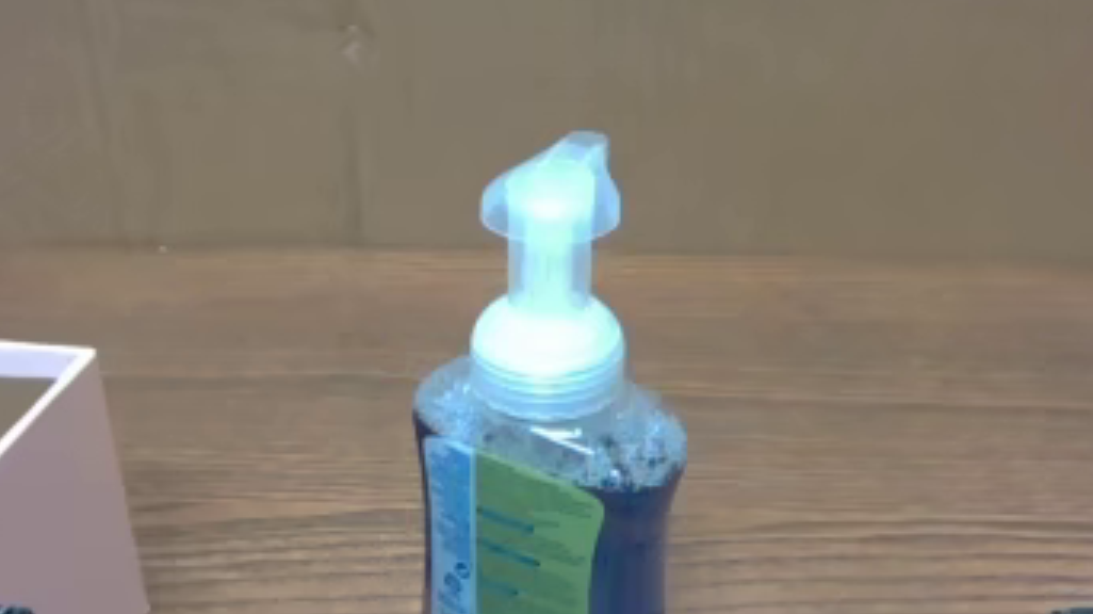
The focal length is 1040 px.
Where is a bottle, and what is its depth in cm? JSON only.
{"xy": [551, 442], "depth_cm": 27.6}
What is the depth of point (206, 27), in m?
0.583
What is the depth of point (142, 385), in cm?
49.2
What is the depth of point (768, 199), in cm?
61.9
